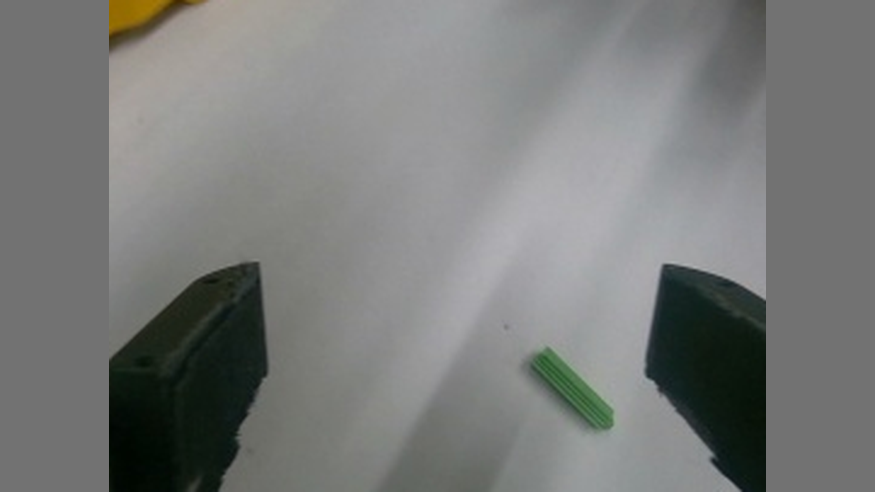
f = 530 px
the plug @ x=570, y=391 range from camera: 14.0 centimetres
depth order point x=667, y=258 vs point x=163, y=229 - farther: Point x=667, y=258
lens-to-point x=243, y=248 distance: 14.7 centimetres
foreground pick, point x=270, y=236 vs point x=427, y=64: Point x=270, y=236
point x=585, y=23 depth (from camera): 21.0 centimetres
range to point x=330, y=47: 18.5 centimetres
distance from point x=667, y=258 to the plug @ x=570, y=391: 5.8 centimetres
